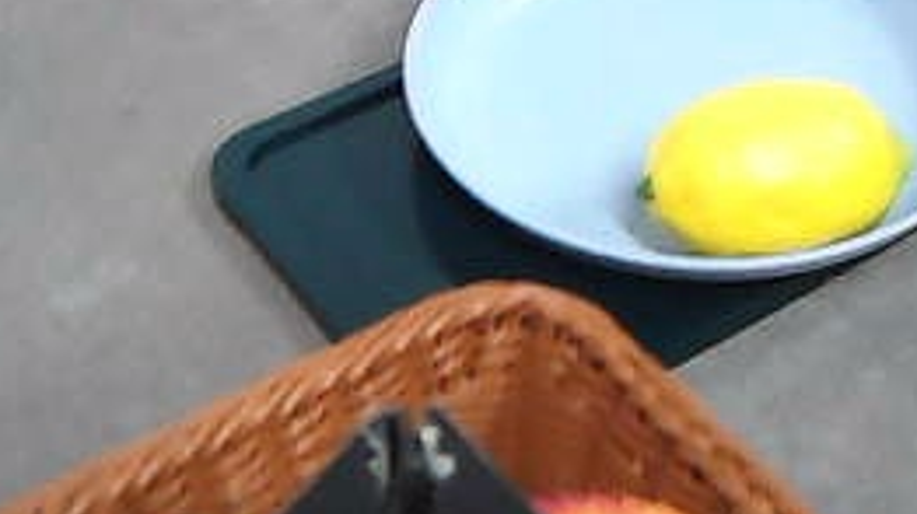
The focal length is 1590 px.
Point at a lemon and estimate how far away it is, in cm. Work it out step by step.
Position in the image: (775, 162)
Endpoints: (649, 166), (908, 166)
Span in pixels = 908 - 649 = 259 px
True span: about 7.7 cm
Distance = focal length * true span / span in pixels = 1590 * 7.7 / 259 = 47.3 cm
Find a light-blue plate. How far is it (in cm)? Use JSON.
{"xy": [610, 5], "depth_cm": 60.7}
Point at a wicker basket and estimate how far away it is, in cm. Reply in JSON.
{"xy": [533, 368], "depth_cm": 41.9}
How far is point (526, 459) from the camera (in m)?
0.429
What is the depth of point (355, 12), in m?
0.622
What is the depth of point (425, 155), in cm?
55.3
